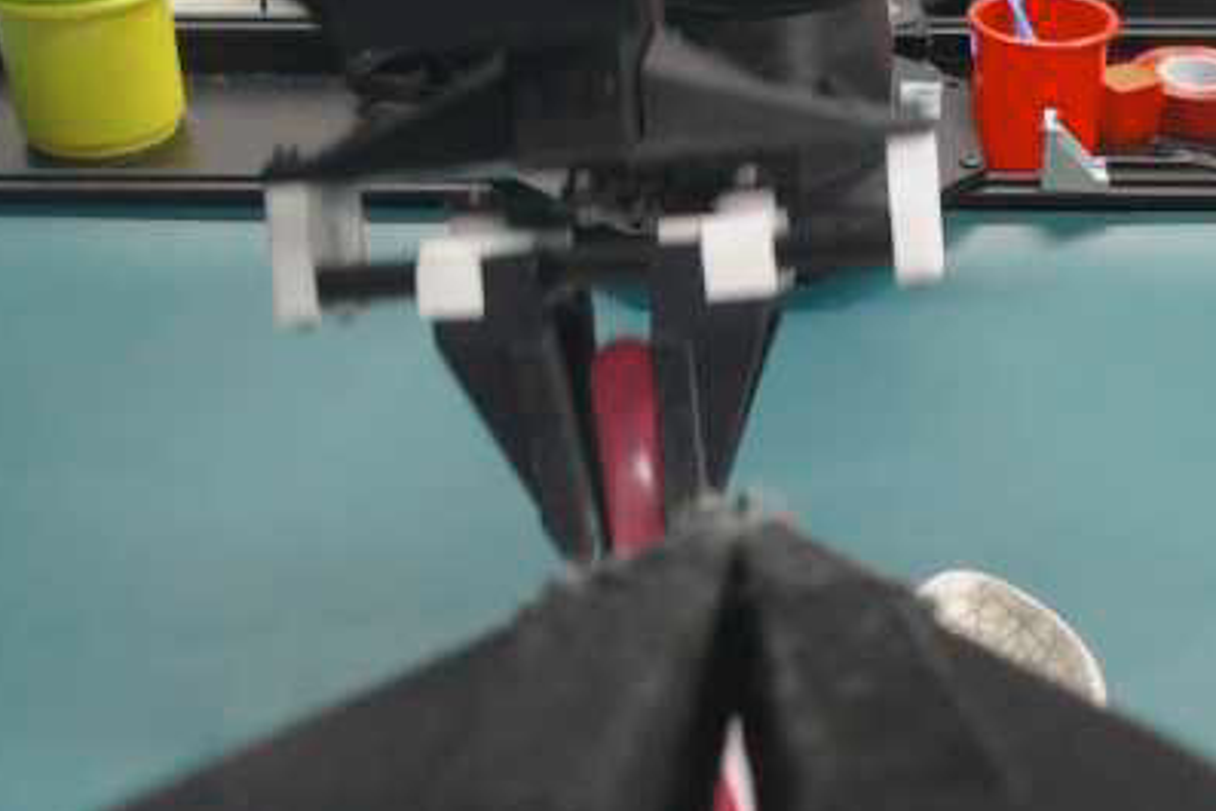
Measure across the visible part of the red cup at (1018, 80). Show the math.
True size ≈ 5.7 cm
Endpoints: (972, 83), (1103, 77)
Size in pixels = √((1103 − 972)² + (83 − 77)²) = 131 px
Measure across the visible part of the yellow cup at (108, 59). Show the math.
True size ≈ 7.0 cm
Endpoints: (11, 74), (174, 49)
Size in pixels = √((174 − 11)² + (74 − 49)²) = 165 px
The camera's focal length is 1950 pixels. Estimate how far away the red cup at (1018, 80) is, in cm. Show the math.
Distance from the camera = focal length × true size / size in pixels = 1950 × 5.7 / 131 = 84.8 cm
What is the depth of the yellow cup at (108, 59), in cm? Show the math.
Distance from the camera = focal length × true size / size in pixels = 1950 × 7.0 / 165 = 82.7 cm
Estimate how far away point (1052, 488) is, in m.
0.65
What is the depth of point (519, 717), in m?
0.08
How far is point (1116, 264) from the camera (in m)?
0.78
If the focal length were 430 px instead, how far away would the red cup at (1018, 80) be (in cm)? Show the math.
Distance from the camera = focal length × true size / size in pixels = 430 × 5.7 / 131 = 18.7 cm
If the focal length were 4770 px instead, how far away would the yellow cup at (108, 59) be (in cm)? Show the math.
Distance from the camera = focal length × true size / size in pixels = 4770 × 7.0 / 165 = 202.4 cm
